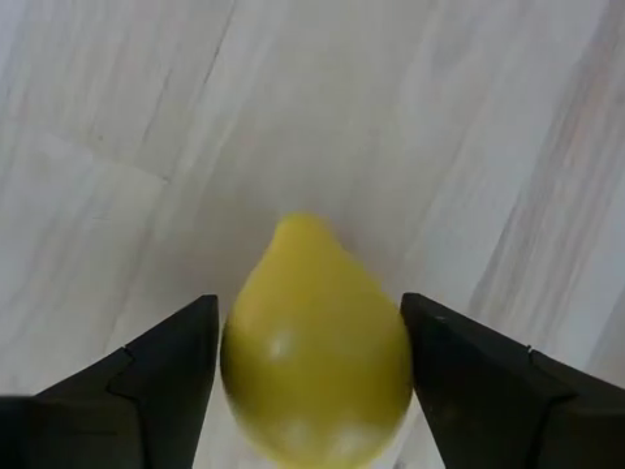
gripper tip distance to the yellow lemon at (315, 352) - 0.03 meters
